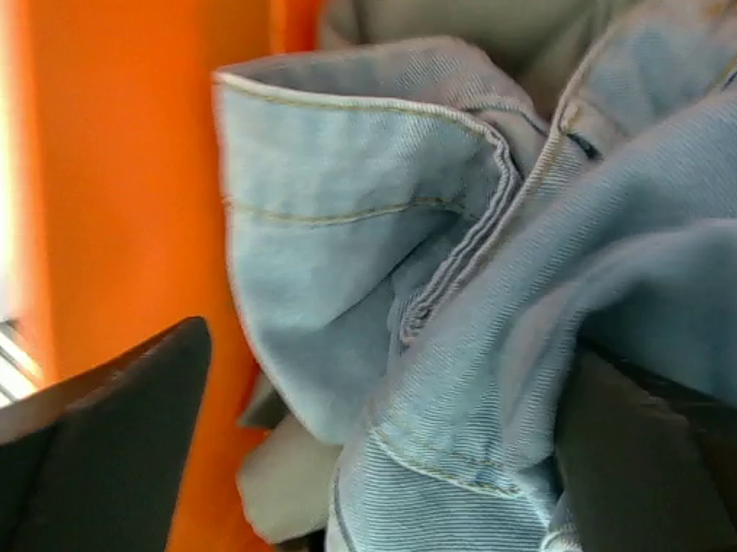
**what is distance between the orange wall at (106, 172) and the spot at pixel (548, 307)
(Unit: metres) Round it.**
0.12m.

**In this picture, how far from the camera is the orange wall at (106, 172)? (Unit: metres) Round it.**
0.15m.

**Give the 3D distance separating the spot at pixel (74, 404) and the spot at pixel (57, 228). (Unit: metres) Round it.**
0.07m.

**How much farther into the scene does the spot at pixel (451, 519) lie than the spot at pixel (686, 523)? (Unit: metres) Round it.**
0.05m.

